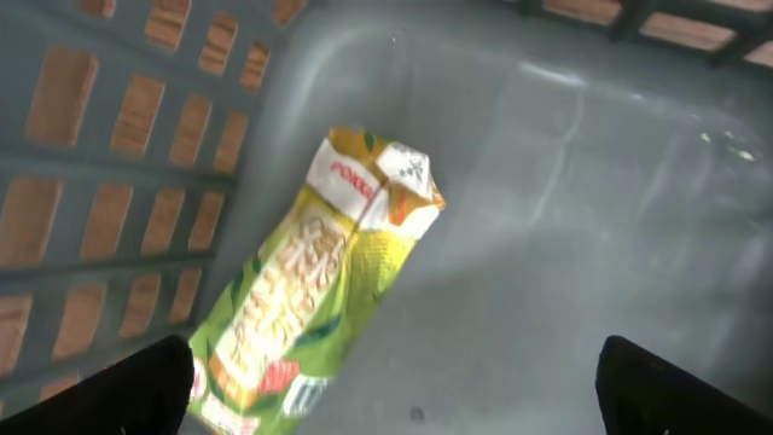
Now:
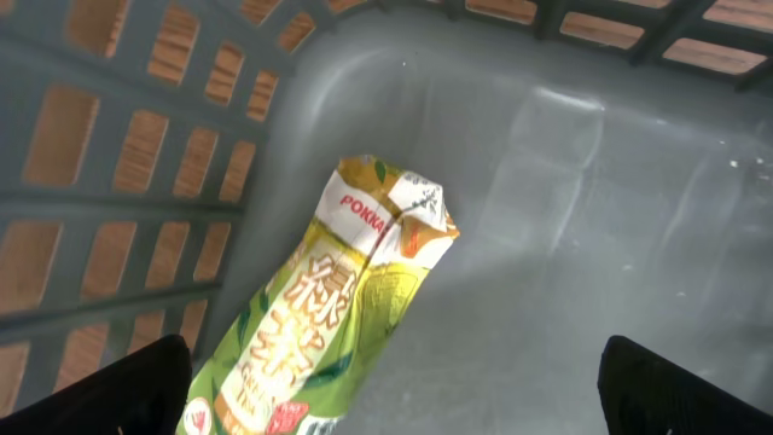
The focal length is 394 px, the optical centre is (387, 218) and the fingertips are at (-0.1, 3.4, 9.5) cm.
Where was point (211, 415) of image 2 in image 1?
[206, 373]
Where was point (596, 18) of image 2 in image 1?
out of view
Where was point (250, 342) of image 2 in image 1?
[243, 303]
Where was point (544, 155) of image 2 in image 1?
[527, 129]
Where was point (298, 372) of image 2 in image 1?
[289, 331]
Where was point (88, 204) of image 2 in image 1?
[87, 165]
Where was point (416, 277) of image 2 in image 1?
[403, 245]
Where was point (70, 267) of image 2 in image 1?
[70, 227]
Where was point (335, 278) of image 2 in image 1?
[325, 241]
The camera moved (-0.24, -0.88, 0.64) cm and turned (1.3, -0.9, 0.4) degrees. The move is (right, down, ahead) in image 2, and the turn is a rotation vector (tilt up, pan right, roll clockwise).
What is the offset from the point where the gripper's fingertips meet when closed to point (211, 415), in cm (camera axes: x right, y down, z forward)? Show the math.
In image 1: (206, 373)
Lens distortion: small
Without the rotation = (206, 373) rotated by (-1.3, 0.9, -0.4) degrees = (213, 384)
Parallax in y = 384 - 415 = -31 px
Pixels from centre = 384 - 218 = 166 px
Depth = (focal length * move down - pixels from centre * move ahead) / parallax = (394 * (-0.88) - 166 * 0.64) / (-31) = (-346.72 - 106.24) / (-31) = -452.96 / (-31) = 14.6 cm
Right of the camera = (x - centre x) * depth / focal length = (211 - 387) * 14.6 / 394 = -6.5 cm
Down from the camera = (y - centre y) * depth / focal length = (415 - 218) * 14.6 / 394 = 7.3 cm
Offset = (right, down, depth) - fingertips = (-6.5, 7.3, 14.6) - (-0.1, 3.4, 9.5) = (-6.4, 3.9, 5.1) cm
Would closing now pinch that exact spot? no
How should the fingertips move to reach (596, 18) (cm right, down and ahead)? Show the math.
In image 1: out of view, so can't triangulate
Estimated depth ≈ 12.9 cm
Right of the camera = (x - centre x) * depth / focal length = (596 - 387) * 12.9 / 394 = 6.8 cm
Down from the camera = (y - centre y) * depth / focal length = (18 - 218) * 12.9 / 394 = -6.5 cm
Offset = (right, down, depth) - fingertips = (6.8, -6.5, 12.9) - (-0.1, 3.4, 9.5) = (6.9, -9.9, 3.4) cm
Would closing now pinch that exact spot? no
